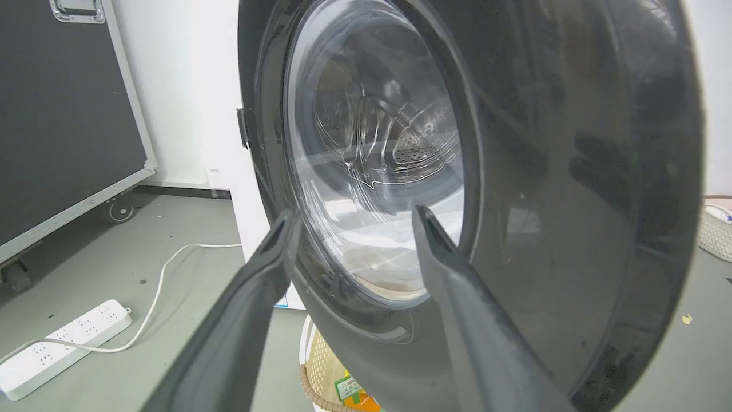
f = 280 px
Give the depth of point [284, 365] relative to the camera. 58.0 cm.
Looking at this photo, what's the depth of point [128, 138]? 97.2 cm.
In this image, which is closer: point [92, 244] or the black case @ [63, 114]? The black case @ [63, 114].
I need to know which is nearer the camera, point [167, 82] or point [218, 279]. Point [218, 279].
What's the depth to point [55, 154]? 75.5 cm.
